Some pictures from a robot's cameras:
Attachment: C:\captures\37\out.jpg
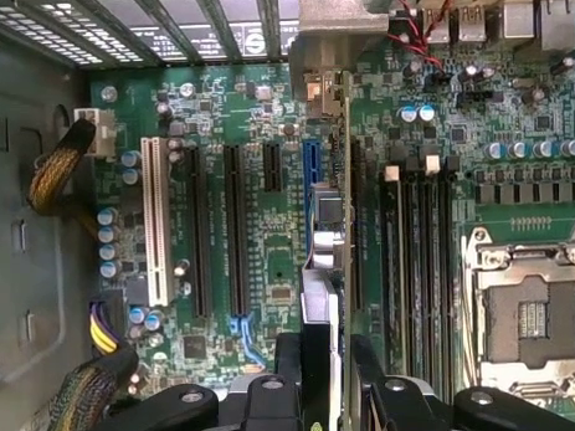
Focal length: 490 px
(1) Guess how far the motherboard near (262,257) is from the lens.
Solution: 26.1 cm.
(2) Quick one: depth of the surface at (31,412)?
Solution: It's 20.7 cm away.
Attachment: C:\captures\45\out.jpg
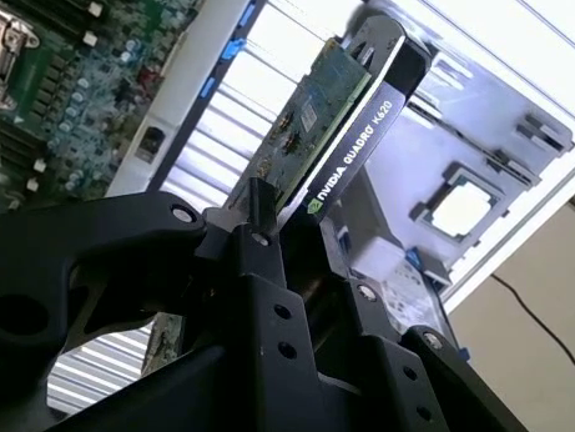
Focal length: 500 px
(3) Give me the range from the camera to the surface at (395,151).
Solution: I'd say 43.4 cm.
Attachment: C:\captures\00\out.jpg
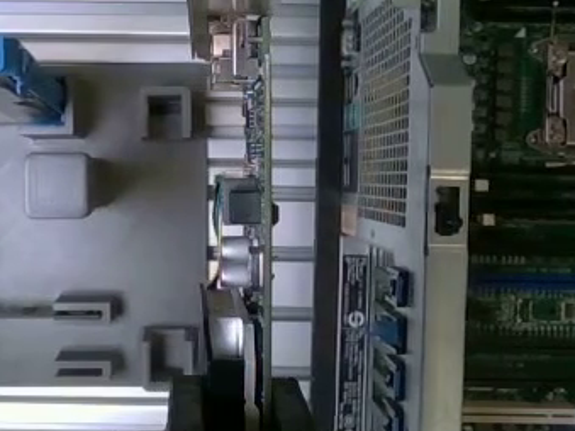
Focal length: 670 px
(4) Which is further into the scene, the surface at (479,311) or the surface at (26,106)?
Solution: My answer is the surface at (479,311).
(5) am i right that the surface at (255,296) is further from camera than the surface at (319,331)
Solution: No
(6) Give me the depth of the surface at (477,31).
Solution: Depth: 42.8 cm.
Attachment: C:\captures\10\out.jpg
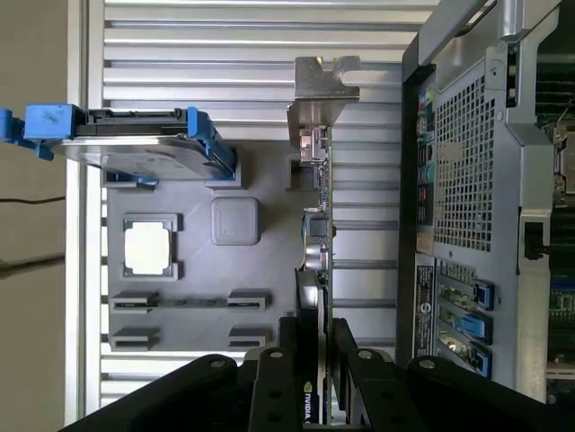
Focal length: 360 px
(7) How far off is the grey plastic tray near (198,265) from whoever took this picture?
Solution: Depth: 35.0 cm.
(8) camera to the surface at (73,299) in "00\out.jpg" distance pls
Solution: Around 41.1 cm.
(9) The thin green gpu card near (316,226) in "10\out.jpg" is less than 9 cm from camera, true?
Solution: No
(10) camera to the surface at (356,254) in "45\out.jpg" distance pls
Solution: 32.7 cm or so.
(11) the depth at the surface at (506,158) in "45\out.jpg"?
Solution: Roughly 44.0 cm from the viewpoint.
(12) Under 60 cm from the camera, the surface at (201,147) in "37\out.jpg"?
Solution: Yes
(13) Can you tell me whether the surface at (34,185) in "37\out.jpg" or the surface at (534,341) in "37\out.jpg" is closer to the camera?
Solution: The surface at (34,185) in "37\out.jpg", by the look of it.
